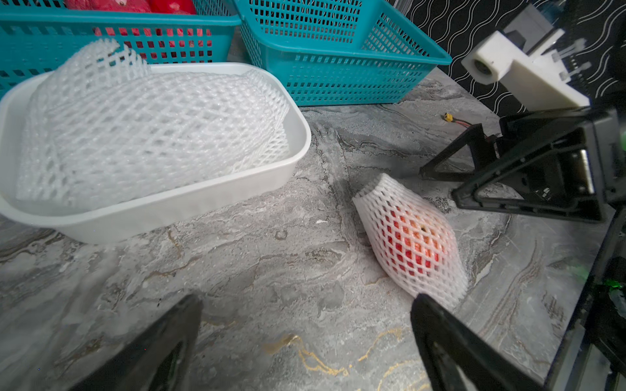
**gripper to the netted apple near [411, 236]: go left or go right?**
right

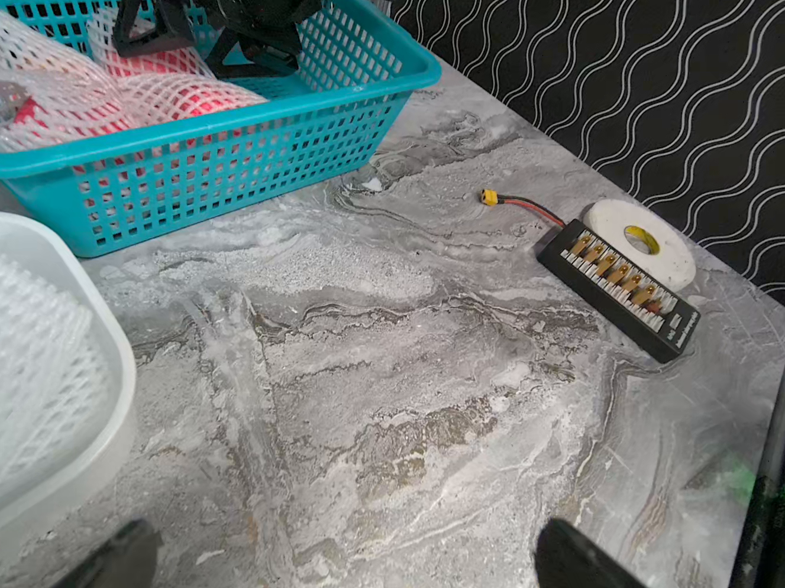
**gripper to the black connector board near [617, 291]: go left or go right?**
right

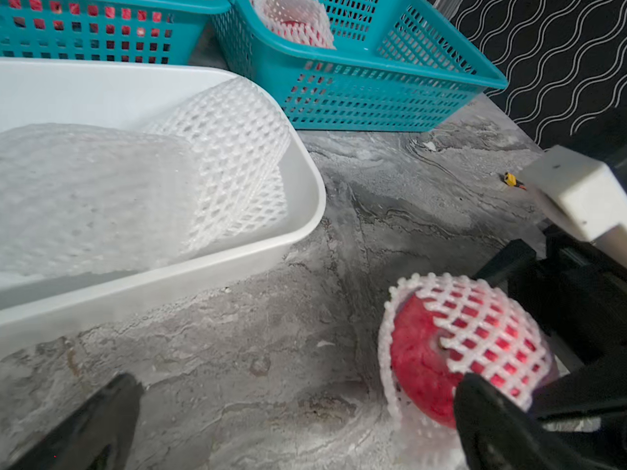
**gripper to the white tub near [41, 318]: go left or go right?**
left

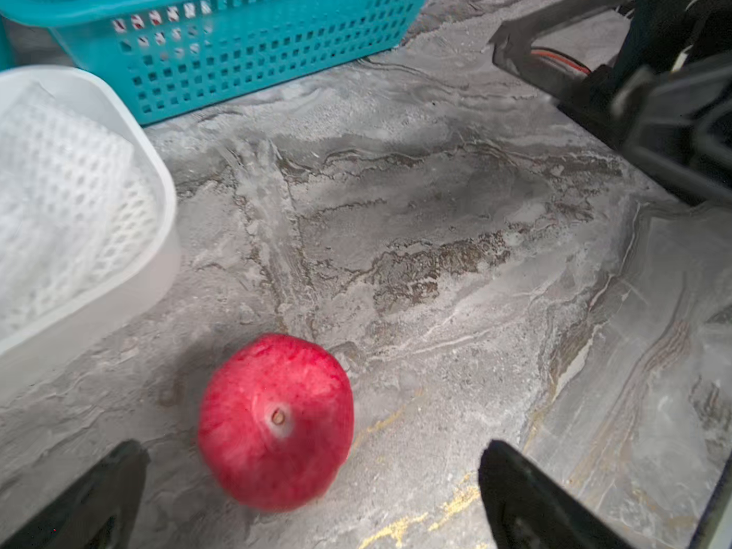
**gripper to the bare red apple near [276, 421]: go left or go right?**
left

